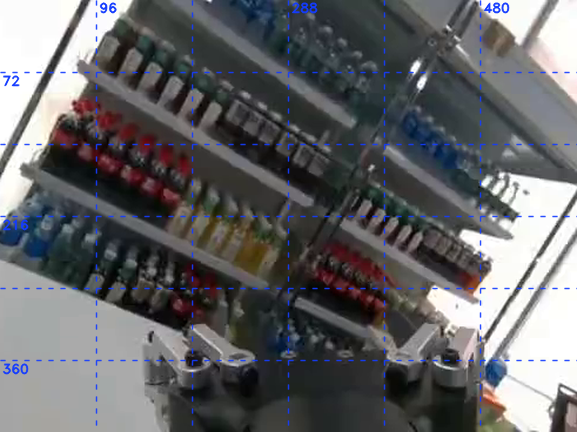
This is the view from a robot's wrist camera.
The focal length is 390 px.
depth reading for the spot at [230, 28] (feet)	4
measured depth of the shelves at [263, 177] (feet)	5
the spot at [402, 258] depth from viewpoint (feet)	5
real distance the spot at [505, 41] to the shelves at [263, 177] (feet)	4
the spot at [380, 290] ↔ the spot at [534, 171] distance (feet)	4
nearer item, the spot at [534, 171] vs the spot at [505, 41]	spot at [505, 41]
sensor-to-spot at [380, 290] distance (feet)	5
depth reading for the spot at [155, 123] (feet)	5
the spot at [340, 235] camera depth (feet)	6
